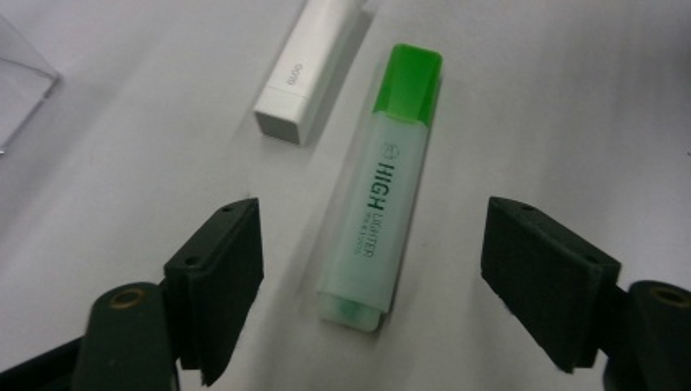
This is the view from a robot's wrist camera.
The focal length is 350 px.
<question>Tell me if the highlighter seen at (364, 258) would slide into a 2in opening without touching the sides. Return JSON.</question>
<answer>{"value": true}</answer>
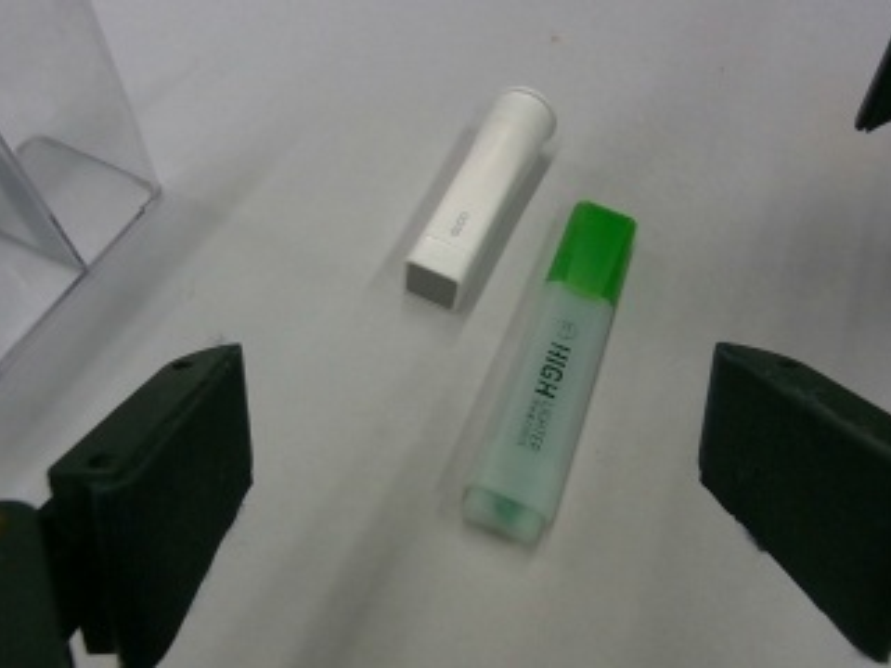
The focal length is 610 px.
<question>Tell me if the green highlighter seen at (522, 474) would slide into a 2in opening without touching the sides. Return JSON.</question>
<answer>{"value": true}</answer>
